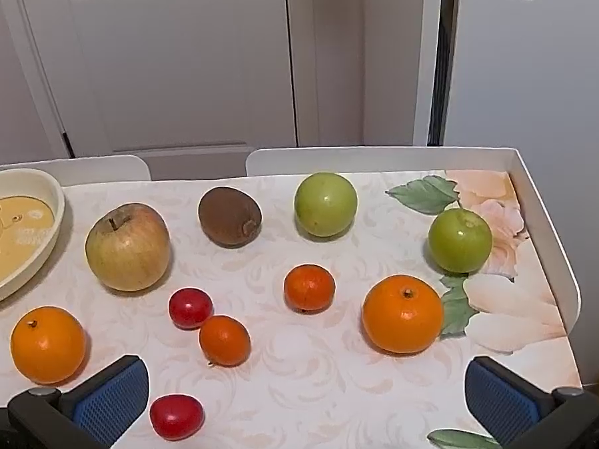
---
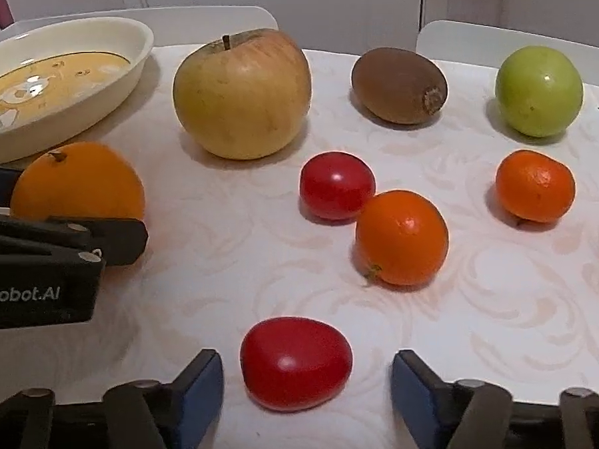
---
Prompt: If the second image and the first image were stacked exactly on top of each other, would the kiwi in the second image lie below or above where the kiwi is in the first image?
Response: above

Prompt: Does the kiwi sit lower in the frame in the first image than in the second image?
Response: yes

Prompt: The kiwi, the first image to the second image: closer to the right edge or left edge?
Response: right edge

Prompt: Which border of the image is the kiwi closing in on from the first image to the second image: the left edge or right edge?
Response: right edge

